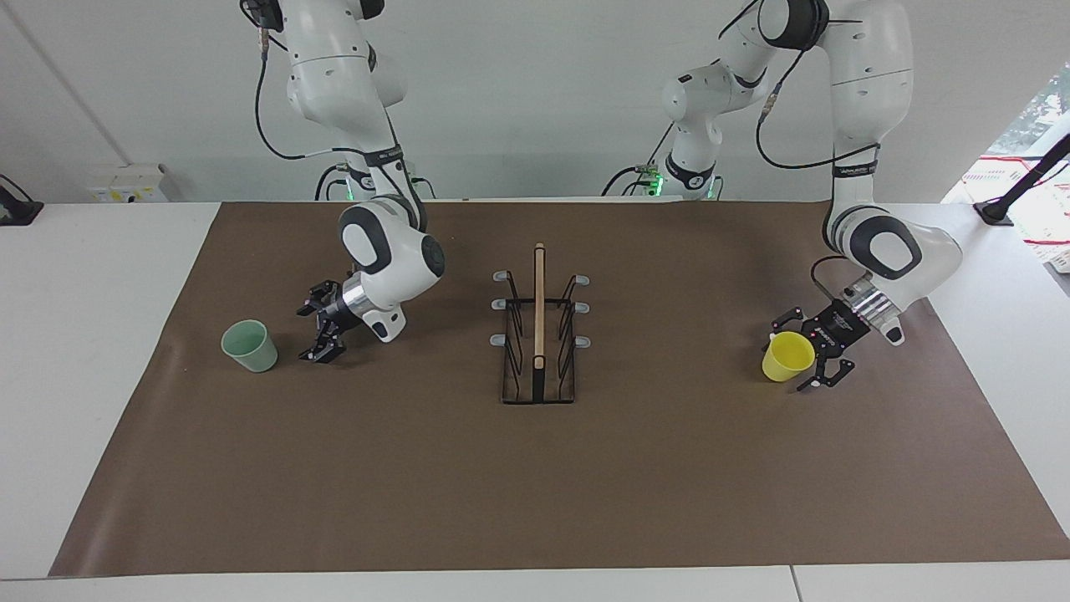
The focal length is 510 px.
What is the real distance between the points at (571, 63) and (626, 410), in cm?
117.3
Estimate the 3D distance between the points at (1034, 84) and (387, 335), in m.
2.302
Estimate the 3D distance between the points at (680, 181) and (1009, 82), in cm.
137.4
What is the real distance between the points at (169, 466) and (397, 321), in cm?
44.3
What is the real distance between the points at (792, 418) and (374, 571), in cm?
75.0
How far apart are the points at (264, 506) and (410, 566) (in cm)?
26.1
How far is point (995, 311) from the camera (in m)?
1.091
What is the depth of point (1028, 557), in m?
0.810
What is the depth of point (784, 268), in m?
1.136
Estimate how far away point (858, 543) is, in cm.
81.1
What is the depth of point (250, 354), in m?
0.925
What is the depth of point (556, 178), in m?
2.012
